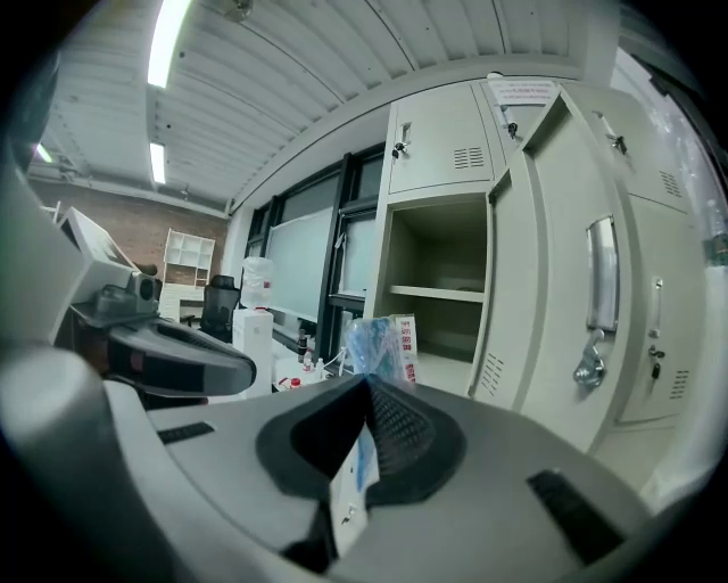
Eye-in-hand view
<question>Say the depth of the spot at pixel (x=357, y=296).</question>
<answer>I'd estimate 4.7ft.</answer>
<question>Tell me how far it is between the spot at pixel (x=457, y=231) and the spot at pixel (x=305, y=167).</question>
<answer>Roughly 7.5ft.</answer>
<question>I want to know how far the spot at pixel (x=357, y=178) is from the camera.</question>
<answer>5.4ft from the camera.</answer>
<question>How long would a straight line from the spot at pixel (x=261, y=362) to the spot at pixel (x=357, y=296) be?</question>
<answer>About 3.5ft, straight-line.</answer>
<question>What is the Euclidean distance between the spot at pixel (x=503, y=171) and the spot at pixel (x=357, y=178)?</question>
<answer>They're about 5.9ft apart.</answer>
<question>Which is the far one, the spot at pixel (x=224, y=194) or the spot at pixel (x=457, y=231)?</question>
<answer>It's the spot at pixel (x=224, y=194).</answer>
<question>Is the spot at pixel (x=503, y=171) nearer to the point the photo was taken from than the spot at pixel (x=305, y=167)? Return a boolean.</question>
<answer>True</answer>
<question>From this vantage point, how far off is the spot at pixel (x=261, y=362)?</question>
<answer>That's 4.4ft.</answer>
